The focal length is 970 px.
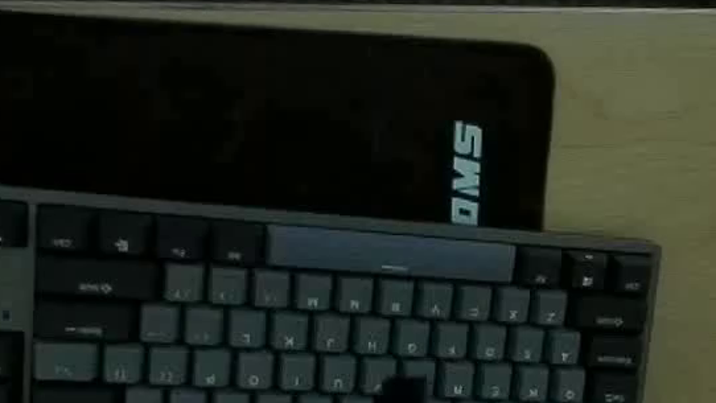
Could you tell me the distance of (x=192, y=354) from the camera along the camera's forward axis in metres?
0.451

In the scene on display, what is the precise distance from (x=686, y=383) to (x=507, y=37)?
0.687ft

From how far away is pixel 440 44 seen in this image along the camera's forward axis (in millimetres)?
468

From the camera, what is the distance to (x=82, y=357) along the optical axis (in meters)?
0.446

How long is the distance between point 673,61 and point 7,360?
13.43 inches

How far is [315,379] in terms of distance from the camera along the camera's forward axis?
0.460 meters

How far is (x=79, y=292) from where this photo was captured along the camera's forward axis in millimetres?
444

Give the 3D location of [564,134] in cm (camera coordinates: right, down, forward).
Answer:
(10.3, -3.4, 48.1)

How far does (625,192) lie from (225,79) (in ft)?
0.664

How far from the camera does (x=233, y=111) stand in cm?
46.7

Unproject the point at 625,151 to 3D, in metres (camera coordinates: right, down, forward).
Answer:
(0.136, -0.026, 0.485)

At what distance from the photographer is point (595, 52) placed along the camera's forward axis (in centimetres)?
47.7

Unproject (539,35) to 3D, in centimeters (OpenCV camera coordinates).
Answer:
(8.8, -8.1, 47.4)

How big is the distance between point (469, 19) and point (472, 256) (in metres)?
0.113

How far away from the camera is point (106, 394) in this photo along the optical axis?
0.448 meters

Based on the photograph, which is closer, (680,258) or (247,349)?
(247,349)

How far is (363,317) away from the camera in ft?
1.493

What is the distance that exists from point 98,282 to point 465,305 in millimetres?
163

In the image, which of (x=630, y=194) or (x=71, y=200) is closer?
(x=71, y=200)

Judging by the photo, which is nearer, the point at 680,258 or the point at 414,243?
the point at 414,243

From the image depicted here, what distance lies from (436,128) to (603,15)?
10.0 cm
